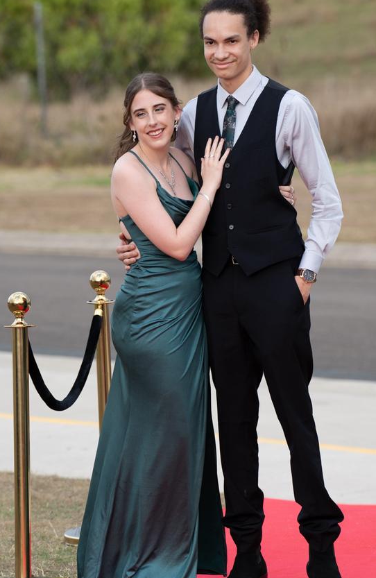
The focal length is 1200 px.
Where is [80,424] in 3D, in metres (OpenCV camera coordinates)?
(-0.68, 0.86, 7.61)

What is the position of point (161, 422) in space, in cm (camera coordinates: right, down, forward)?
(-10, 49, 442)

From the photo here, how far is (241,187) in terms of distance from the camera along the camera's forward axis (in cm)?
431

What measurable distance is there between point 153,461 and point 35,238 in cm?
1523

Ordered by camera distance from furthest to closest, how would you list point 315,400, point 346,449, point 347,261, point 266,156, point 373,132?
point 373,132 → point 347,261 → point 315,400 → point 346,449 → point 266,156

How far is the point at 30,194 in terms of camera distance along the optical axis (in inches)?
1055

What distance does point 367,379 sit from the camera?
900 centimetres

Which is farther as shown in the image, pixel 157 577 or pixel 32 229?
pixel 32 229

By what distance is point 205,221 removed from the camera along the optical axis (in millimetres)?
4362

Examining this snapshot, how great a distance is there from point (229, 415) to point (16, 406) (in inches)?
33.3

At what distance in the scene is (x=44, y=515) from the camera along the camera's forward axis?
5681 millimetres

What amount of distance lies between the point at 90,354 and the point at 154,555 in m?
0.97

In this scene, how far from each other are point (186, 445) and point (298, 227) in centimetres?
91

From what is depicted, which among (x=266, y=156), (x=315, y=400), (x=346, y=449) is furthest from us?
(x=315, y=400)

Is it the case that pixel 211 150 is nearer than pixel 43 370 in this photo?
Yes

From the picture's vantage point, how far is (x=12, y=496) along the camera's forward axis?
6011mm

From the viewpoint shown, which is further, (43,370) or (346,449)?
(43,370)

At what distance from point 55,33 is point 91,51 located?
2.17 metres

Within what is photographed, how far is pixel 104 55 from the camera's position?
45.9 metres

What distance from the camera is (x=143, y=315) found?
443cm

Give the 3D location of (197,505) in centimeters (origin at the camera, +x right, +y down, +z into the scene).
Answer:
(3, 80, 445)

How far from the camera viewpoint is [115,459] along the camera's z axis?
14.8ft

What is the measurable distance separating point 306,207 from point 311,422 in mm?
17747
